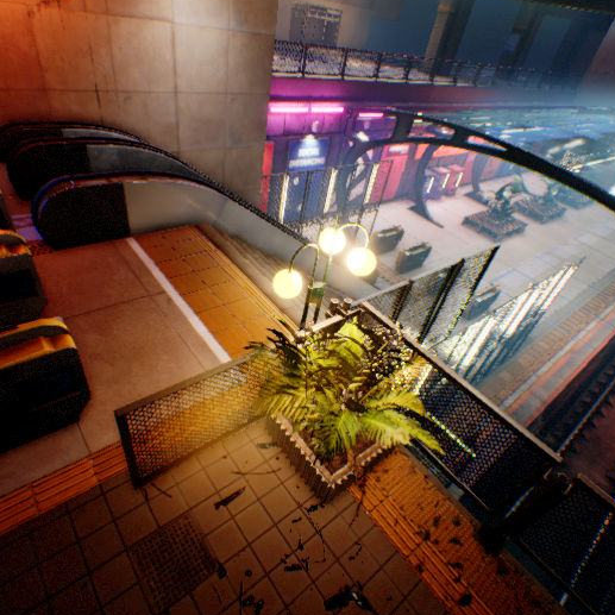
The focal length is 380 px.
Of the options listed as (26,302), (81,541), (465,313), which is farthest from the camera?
(465,313)

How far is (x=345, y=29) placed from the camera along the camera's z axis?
4040cm

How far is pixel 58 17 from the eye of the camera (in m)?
7.93

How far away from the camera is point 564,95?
113 feet

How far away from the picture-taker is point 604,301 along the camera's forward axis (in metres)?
21.1

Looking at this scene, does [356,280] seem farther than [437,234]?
No

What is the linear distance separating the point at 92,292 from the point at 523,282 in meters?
21.7

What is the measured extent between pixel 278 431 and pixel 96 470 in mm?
1811

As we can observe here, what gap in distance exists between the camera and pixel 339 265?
12391 millimetres

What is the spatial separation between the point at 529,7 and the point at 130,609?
55.5 meters

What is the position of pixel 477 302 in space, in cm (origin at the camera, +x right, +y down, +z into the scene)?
(738, -20, 1662)

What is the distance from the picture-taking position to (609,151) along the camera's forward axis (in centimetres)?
1737

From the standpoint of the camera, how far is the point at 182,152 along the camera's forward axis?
11.2 m

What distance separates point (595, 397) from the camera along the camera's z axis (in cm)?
1653

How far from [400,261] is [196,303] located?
1497 centimetres

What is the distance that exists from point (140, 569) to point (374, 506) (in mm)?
2208

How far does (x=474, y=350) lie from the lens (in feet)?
33.4

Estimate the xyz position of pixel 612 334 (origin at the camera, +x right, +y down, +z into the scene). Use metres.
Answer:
(14.81, 1.34, 18.63)

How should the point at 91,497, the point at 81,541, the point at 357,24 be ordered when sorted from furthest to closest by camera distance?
the point at 357,24
the point at 91,497
the point at 81,541

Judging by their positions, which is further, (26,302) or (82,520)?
(26,302)

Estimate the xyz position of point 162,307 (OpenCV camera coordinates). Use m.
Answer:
(-2.16, 0.00, 5.64)

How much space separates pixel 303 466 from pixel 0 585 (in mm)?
2567

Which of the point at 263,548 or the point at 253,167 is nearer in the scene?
the point at 263,548
